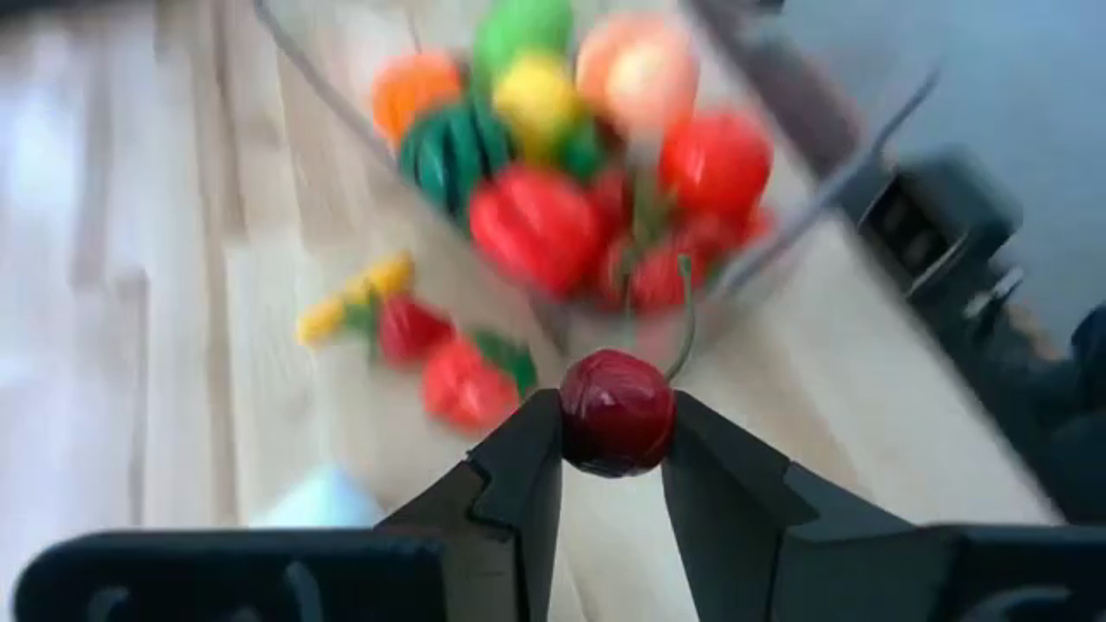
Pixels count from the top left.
check: width of the red split tomato at (716, 149) < 8 cm? (yes/no)
Answer: yes
Before I do anything, I need to know how wide the small watermelon at (455, 147) is. Answer in cm. Number only.
Answer: 4.8
Give me the width of the small red cherry at (616, 391), please. Answer in cm. Number only.
Answer: 1.9
What's the range from the camera to the small watermelon at (455, 147), in cm? Number only.
Answer: 25.3
